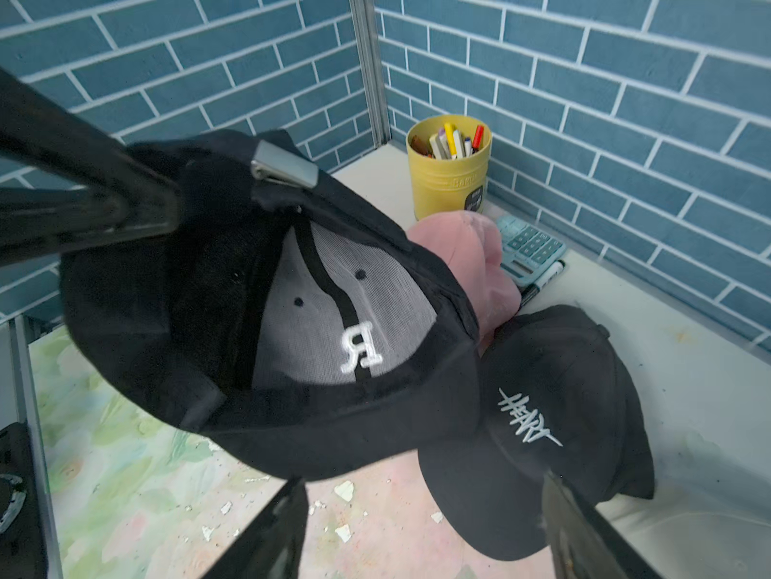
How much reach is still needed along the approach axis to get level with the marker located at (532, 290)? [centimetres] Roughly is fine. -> 37 cm
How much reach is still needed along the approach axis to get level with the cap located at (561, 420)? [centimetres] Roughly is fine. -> 18 cm
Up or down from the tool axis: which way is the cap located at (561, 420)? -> down
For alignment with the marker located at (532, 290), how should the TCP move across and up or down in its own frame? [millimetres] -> 166 mm right, 112 mm down
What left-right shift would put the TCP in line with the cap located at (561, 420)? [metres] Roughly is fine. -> 0.14 m right
